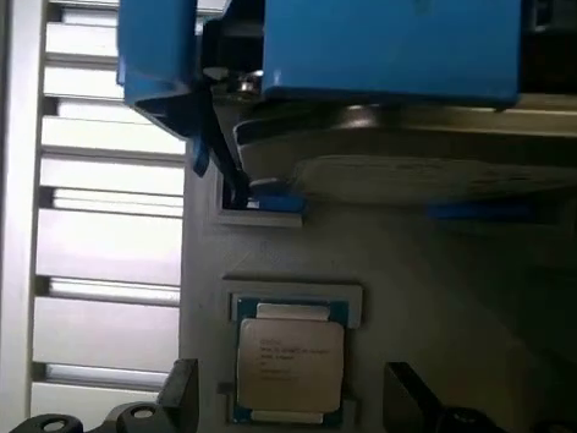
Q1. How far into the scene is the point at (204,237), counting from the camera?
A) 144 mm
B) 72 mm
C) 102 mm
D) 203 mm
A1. D)

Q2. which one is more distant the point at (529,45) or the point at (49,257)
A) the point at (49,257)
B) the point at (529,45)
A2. A)

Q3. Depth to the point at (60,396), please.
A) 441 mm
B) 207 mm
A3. B)

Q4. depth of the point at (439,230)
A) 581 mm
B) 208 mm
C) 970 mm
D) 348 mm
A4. B)

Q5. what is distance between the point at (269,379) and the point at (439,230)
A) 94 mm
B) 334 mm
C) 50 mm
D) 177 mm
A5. A)

